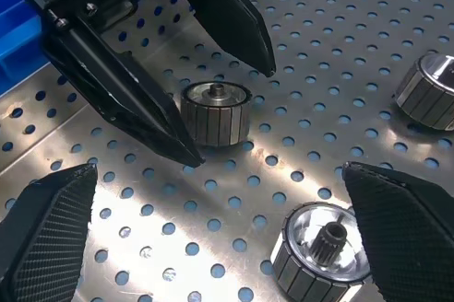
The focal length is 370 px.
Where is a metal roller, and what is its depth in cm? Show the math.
Location: (215, 107)
Edge pixels: (215, 82), (215, 146)
Size in the image = 146 - 82 = 64 px
True size ≈ 3.4 cm
Depth = focal length × true size / size in the image = 370 × 3.4 / 64 = 19.7 cm
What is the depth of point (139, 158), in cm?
20.9
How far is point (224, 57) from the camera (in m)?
0.25
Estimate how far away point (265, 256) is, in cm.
16.9
